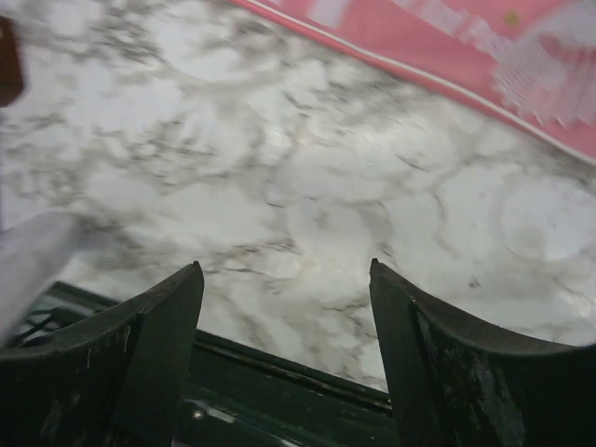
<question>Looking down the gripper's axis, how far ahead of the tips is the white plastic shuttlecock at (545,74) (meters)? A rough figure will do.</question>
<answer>approx. 0.13 m</answer>
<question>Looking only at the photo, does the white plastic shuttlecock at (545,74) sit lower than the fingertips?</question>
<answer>no</answer>
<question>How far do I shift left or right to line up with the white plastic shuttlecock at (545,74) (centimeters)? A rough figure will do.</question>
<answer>right by 16 cm</answer>
